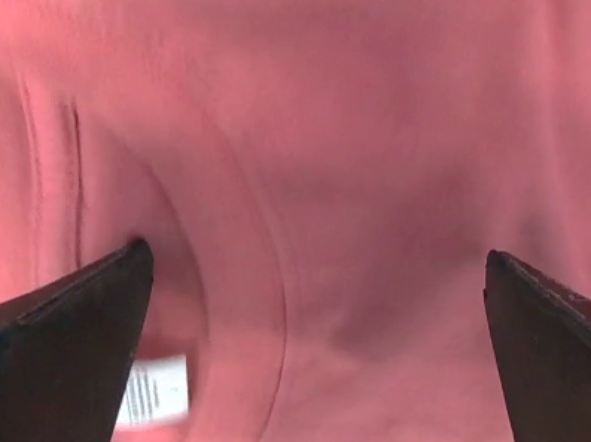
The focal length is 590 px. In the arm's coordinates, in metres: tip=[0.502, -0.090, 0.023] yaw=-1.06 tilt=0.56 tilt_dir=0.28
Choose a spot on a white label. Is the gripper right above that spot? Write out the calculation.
White label: pixel (157, 387)
Going straight down, the gripper lands at: (313, 248)
Error right in the image ≈ -0.045 m
Error up in the image ≈ -0.043 m
Image right, in the arm's axes = (cos(yaw), sin(yaw)) = (cos(-1.06), sin(-1.06)) = (0.489, -0.872)
Image up, in the arm's axes = (-sin(yaw), cos(yaw)) = (0.872, 0.489)
Move = error right × image right + error up × image up = -0.045 × (0.489, -0.872) + (-0.043) × (0.872, 0.489) = (-0.060, 0.018) m
Goal = tip + move = (0.502, -0.090) + (-0.060, 0.018) = (0.442, -0.072) m
Length of the move = √((-0.060)² + 0.018²) = 0.063 m
Lined up (within 0.02 m)? 0.063 ≥ 0.02, so no
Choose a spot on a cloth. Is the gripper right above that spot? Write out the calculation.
Cloth: pixel (332, 64)
Going straight down, the gripper lands at: (313, 248)
Error right in the image ≈ 0.005 m
Error up in the image ≈ 0.049 m
Image right, in the arm's axes = (cos(yaw), sin(yaw)) = (cos(-1.06), sin(-1.06)) = (0.489, -0.872)
Image up, in the arm's axes = (-sin(yaw), cos(yaw)) = (0.872, 0.489)
Move = error right × image right + error up × image up = 0.005 × (0.489, -0.872) + 0.049 × (0.872, 0.489) = (0.045, 0.020) m
Goal = tip + move = (0.502, -0.090) + (0.045, 0.020) = (0.547, -0.070) m
Length of the move = √(0.045² + 0.020²) = 0.049 m
Lined up (within 0.02 m)? 0.049 ≥ 0.02, so no
